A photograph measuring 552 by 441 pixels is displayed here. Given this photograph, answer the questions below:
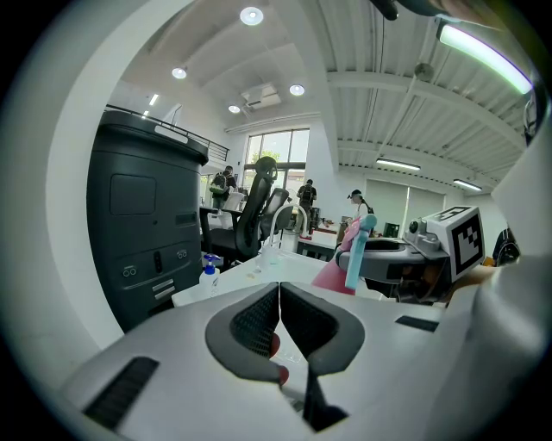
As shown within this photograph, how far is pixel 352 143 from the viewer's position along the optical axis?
105.56 inches

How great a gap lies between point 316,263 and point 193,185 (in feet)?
2.600

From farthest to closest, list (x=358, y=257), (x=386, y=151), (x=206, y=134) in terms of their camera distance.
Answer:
(x=206, y=134) > (x=386, y=151) > (x=358, y=257)

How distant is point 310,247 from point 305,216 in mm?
729

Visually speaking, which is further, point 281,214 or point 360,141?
point 360,141

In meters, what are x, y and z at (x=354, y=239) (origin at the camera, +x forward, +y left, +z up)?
(0.138, -0.090, -0.024)

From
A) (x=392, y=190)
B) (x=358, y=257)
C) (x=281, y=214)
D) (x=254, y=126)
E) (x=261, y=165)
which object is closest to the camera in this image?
(x=358, y=257)

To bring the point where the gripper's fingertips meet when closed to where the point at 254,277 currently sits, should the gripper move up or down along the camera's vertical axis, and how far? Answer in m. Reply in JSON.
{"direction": "down", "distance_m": 0.208}

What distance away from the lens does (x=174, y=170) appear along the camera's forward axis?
15.59 inches

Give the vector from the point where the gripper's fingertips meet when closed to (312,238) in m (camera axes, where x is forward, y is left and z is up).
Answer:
(1.360, -0.405, -0.163)

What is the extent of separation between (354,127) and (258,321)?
330.6 centimetres

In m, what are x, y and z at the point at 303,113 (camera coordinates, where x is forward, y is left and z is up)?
(4.020, -0.978, 3.998)

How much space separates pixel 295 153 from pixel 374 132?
12.163 ft

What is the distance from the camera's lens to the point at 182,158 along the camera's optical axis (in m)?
0.416

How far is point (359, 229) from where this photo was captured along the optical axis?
0.132 m

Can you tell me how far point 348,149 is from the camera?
2.812 meters

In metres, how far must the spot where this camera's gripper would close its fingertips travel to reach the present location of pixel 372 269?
0.100

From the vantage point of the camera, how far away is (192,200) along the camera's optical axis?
520 mm

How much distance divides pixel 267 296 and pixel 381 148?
3.677 metres

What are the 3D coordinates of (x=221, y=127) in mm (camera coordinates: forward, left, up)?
(5297, 2738, 4558)

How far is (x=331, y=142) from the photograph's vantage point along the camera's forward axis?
2645 mm

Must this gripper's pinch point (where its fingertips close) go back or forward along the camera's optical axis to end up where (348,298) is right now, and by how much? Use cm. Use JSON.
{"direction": "back", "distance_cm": 4.4}

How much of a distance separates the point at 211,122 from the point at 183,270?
6650 mm

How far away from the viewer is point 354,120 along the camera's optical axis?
1.907 meters

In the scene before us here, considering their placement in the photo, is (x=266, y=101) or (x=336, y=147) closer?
(x=336, y=147)

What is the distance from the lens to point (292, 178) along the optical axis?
561.3 centimetres

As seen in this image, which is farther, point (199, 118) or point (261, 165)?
point (199, 118)
